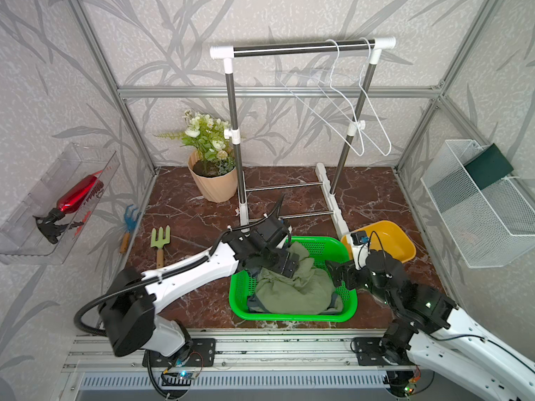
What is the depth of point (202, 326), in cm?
79.9
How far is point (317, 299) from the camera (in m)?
0.762
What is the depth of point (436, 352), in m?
0.601
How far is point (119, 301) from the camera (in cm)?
45.9
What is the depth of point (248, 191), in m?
1.123
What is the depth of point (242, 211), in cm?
101.8
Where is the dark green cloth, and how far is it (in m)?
(481, 169), 0.748 m
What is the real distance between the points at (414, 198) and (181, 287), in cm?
109.0
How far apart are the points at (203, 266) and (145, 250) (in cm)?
57.3
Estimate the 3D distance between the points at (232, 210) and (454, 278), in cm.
86.1
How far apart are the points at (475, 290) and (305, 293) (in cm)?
56.9
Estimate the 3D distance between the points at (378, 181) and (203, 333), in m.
0.939
